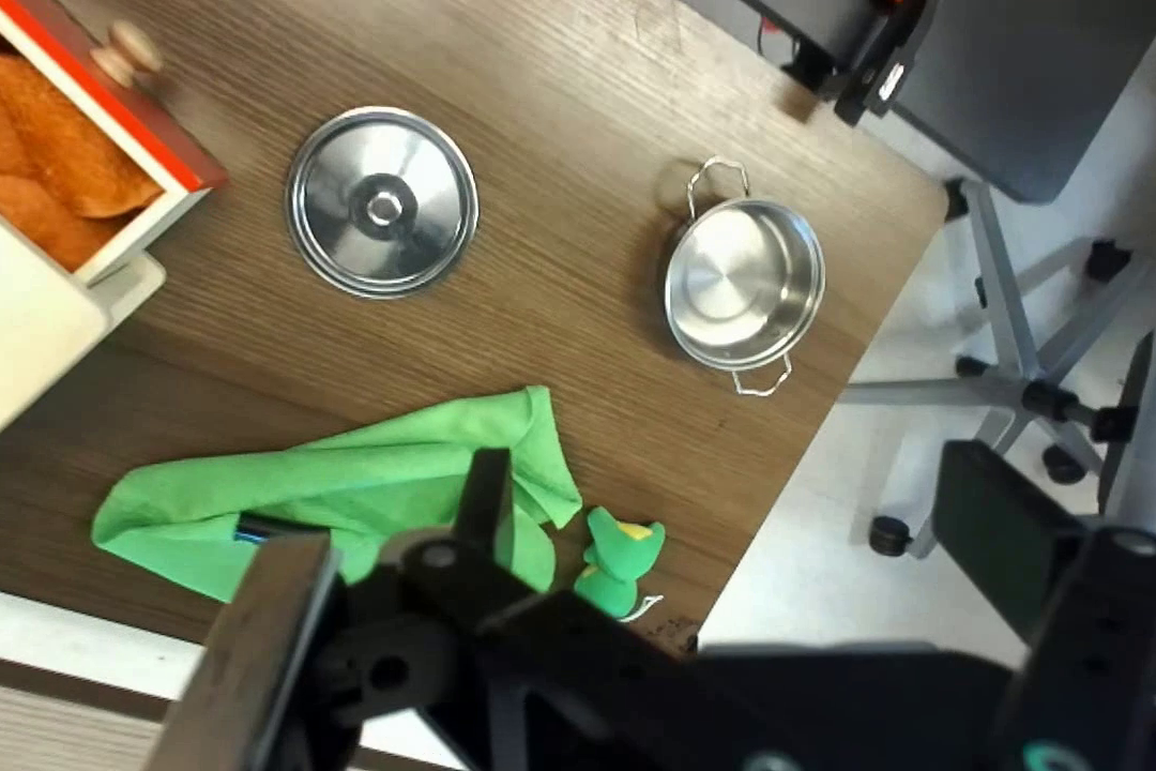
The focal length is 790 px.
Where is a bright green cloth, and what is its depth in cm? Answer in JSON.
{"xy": [361, 482], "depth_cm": 43.3}
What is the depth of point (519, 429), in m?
0.454
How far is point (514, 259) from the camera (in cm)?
44.5
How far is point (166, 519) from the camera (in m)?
0.418
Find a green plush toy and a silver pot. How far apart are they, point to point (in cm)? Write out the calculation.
Green plush toy: pixel (626, 547), depth ≈ 51.6 cm
Silver pot: pixel (744, 285), depth ≈ 48.7 cm
Offset in the image plane ≈ 18.3 cm
Depth offset = 51.6 − 48.7 = 2.9 cm
Straight-line distance = √(offset in the image plane² + depth offset²) = √(18.3² + 2.9²) = 18.5 cm
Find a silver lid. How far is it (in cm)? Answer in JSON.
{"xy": [382, 203], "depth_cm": 42.0}
